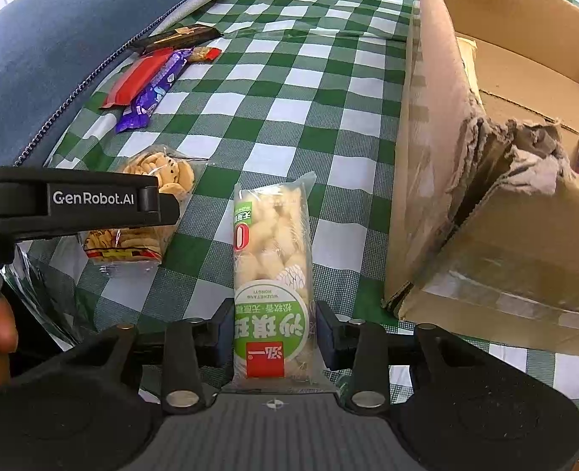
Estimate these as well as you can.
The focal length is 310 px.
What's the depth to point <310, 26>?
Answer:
The camera sees point <310, 26> at a depth of 0.333 m.
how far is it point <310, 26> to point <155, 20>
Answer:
The Euclidean distance from point <310, 26> to point <155, 20> measures 0.214 m.
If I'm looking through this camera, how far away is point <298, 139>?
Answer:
Point <298, 139> appears at a camera distance of 0.239 m.
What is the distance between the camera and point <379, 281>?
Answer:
Relative to the camera, point <379, 281> sits at a depth of 0.180 m.
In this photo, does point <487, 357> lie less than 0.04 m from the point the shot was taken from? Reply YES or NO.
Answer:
NO.
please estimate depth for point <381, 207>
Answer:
Point <381, 207> sits 0.205 m from the camera.
